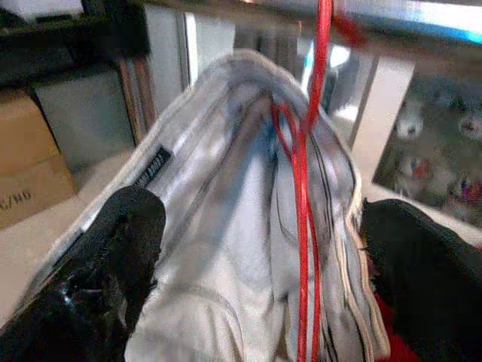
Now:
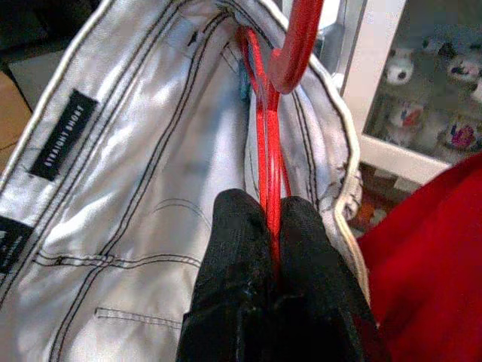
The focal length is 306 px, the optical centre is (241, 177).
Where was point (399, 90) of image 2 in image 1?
[409, 145]
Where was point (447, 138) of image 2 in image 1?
[457, 190]
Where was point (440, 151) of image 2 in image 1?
[451, 203]
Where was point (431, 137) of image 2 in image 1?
[440, 188]
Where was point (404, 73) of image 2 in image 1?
[413, 129]
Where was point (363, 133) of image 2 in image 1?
[373, 181]
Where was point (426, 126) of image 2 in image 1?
[436, 177]
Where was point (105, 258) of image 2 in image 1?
hidden
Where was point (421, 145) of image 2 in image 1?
[431, 194]
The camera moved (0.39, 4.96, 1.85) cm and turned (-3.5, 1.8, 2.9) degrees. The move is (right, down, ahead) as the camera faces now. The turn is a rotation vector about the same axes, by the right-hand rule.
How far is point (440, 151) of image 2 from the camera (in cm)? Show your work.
Same point in image 1: (451, 203)
Lens distortion: small
Corrected for the turn = (451, 203) rotated by (3.5, -1.8, -2.9) degrees = (437, 174)
Shift in y = 174 - 151 = 23 px
Pixels from centre = 174 - 177 = -3 px
Depth = (focal length * move down - pixels from centre * move ahead) / shift = (306 * 4.96 - (-3) * 1.85) / 23 = (1517.76 - (-5.55)) / 23 = 1523.31 / 23 = 66.2 cm
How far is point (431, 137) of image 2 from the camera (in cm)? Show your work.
Same point in image 1: (440, 188)
Lens distortion: small
Corrected for the turn = (440, 188) rotated by (3.5, -1.8, -2.9) degrees = (427, 160)
Shift in y = 160 - 137 = 23 px
Pixels from centre = 160 - 177 = -17 px
Depth = (focal length * move down - pixels from centre * move ahead) / shift = (306 * 4.96 - (-17) * 1.85) / 23 = (1517.76 - (-31.45)) / 23 = 1549.21 / 23 = 67.4 cm
